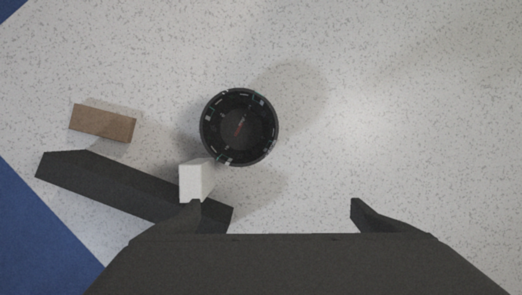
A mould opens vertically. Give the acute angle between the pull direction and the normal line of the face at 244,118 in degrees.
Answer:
0
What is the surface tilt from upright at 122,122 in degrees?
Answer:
90
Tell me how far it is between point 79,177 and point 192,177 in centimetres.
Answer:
9.2
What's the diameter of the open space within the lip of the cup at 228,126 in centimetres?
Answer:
5.9
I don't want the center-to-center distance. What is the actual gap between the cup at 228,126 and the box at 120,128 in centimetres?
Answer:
7.4
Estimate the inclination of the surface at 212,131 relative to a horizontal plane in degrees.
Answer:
76
